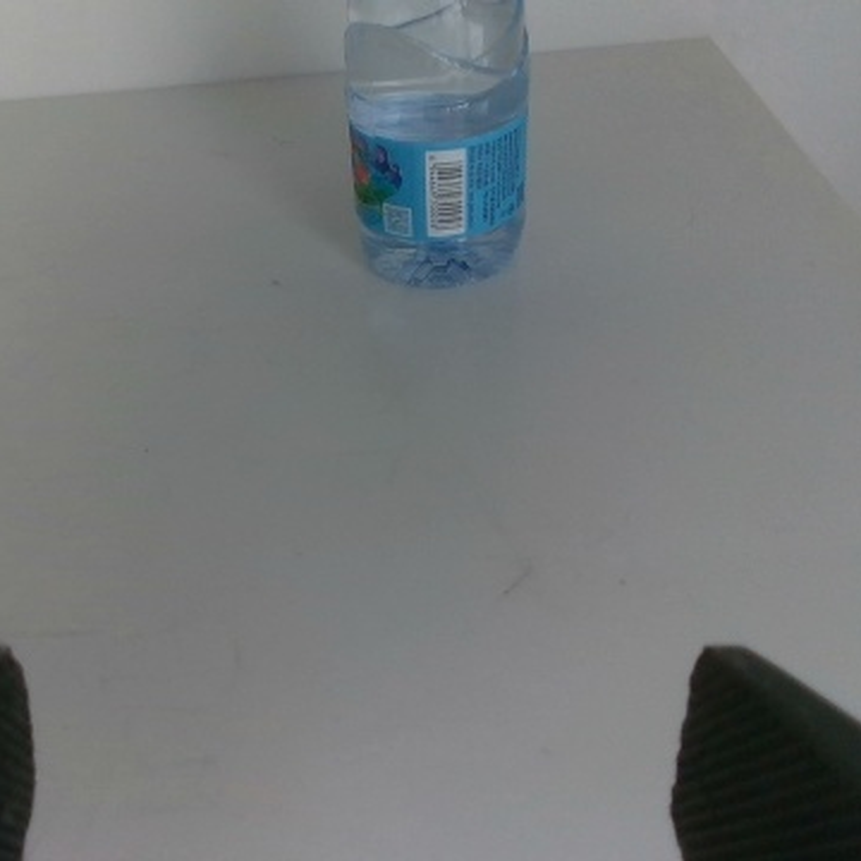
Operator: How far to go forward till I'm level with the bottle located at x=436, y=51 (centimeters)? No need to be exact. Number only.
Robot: 28
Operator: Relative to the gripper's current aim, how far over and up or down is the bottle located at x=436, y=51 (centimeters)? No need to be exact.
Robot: right 4, up 6
